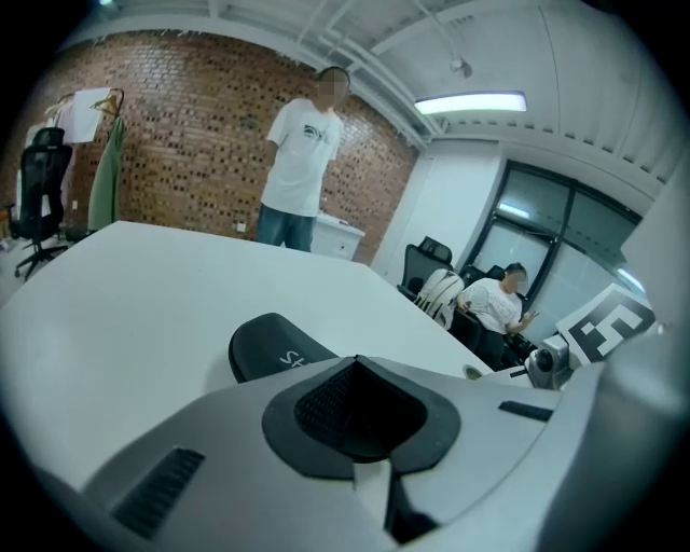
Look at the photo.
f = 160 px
farthest of the surface at (413, 329) and the surface at (429, 234)	the surface at (429, 234)
the surface at (219, 386) distance from lens	104 mm
the surface at (328, 232) vs the surface at (229, 331) farther	the surface at (328, 232)
the surface at (442, 246) or the surface at (332, 273) in front	the surface at (332, 273)
est. distance the surface at (429, 234) to the surface at (332, 273)	2098 mm
